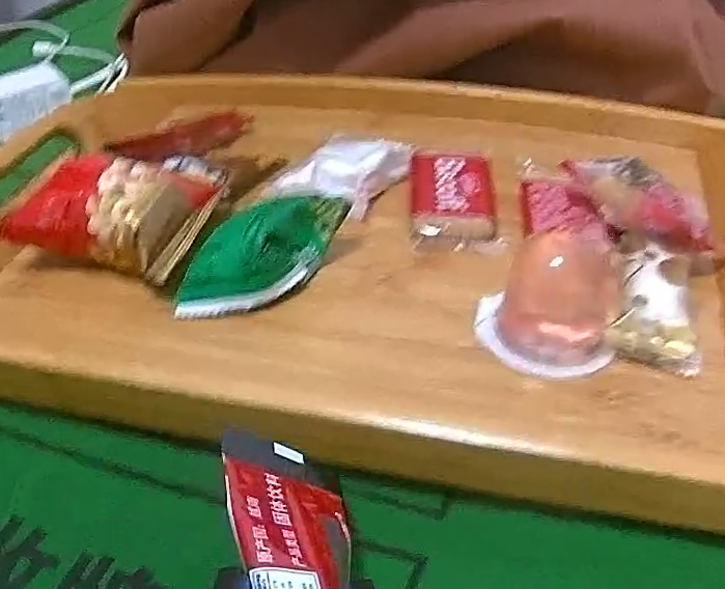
In this image, the depth of the point at (x=33, y=75) is roughly 0.488 meters.
The distance between the lens and the point at (x=448, y=283) is 0.288 meters.
The camera sees the point at (x=646, y=219) at a depth of 0.280 meters.
Of the point at (x=100, y=167) and the point at (x=299, y=569), the one in front from the camera's view is the point at (x=299, y=569).
The camera is separated from the point at (x=439, y=507) by 0.217 meters.
As the crow flies, the point at (x=448, y=283) to the point at (x=33, y=75) is 0.358 meters.
